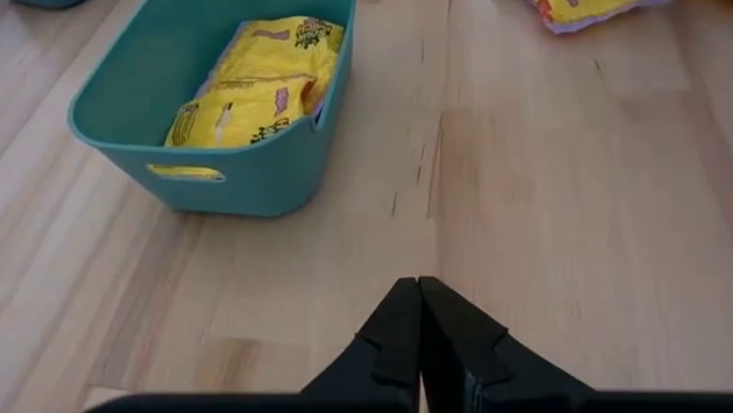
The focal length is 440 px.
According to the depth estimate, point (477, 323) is 78mm from the camera.
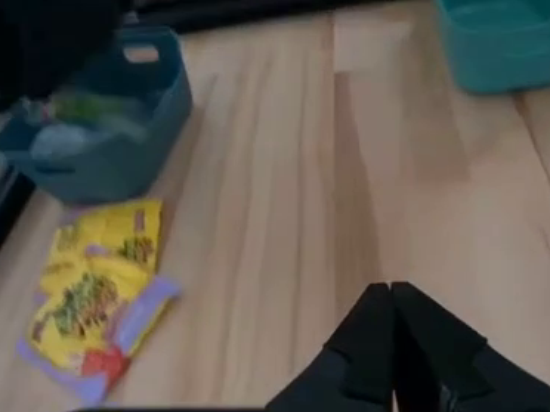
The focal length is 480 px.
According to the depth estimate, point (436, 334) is 75mm from the camera.
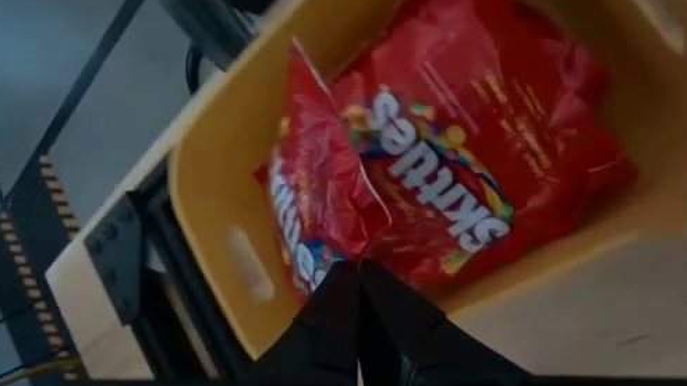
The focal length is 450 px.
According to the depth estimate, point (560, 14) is 149mm from the camera.
